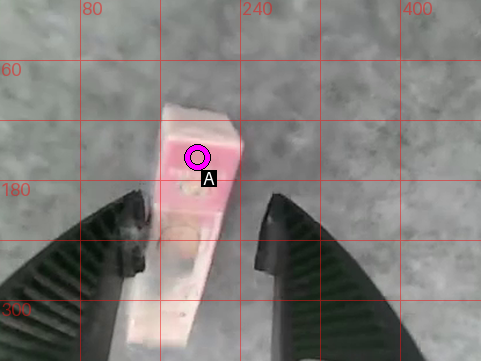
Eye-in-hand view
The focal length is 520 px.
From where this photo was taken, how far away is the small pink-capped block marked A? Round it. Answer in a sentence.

From the viewpoint of this photo, the small pink-capped block marked A is 10 cm away.

